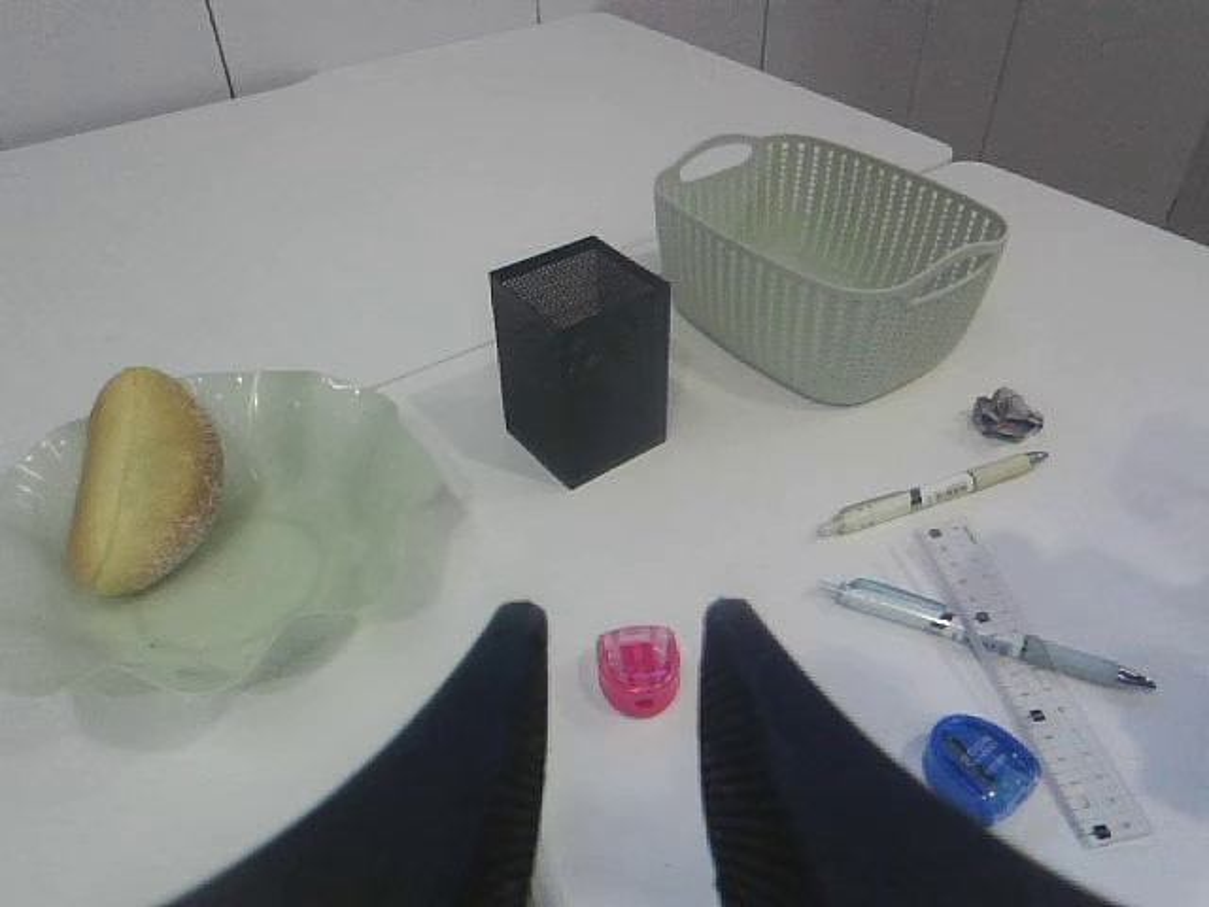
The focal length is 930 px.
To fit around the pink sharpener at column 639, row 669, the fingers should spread 4 centimeters.
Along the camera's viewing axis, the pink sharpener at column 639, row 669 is 41 centimeters out.
